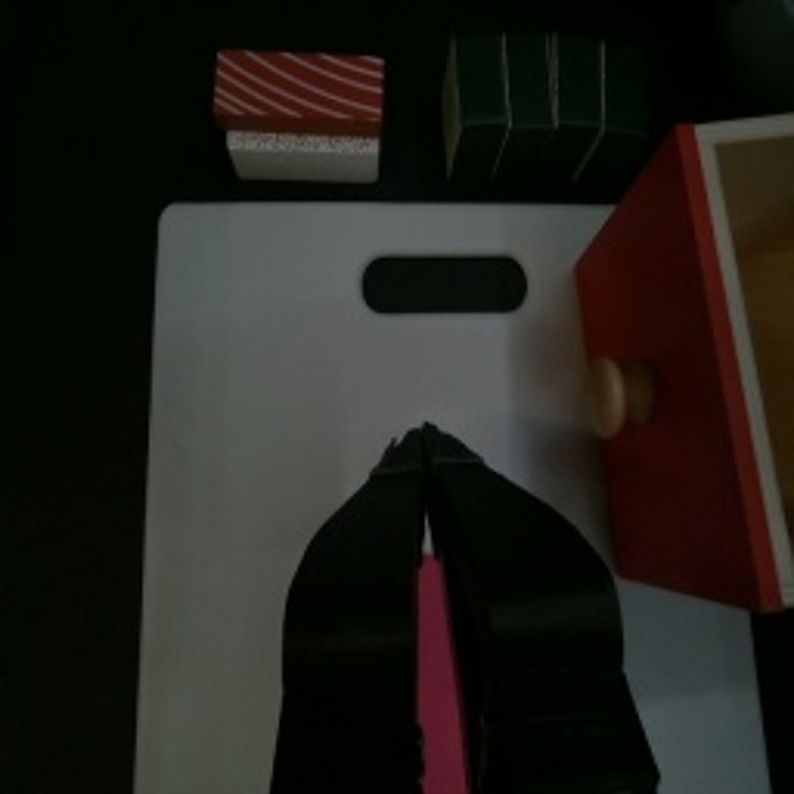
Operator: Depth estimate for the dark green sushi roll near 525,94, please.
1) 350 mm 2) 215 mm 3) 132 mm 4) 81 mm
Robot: 2) 215 mm
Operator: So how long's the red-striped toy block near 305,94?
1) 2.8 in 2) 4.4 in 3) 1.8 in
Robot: 1) 2.8 in
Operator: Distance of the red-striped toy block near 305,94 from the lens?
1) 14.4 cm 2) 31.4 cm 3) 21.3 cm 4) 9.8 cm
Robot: 3) 21.3 cm
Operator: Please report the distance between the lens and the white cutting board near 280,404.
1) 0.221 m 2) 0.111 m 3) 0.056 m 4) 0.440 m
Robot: 1) 0.221 m
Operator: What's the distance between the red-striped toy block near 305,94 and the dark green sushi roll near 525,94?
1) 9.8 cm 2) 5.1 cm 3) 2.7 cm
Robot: 1) 9.8 cm
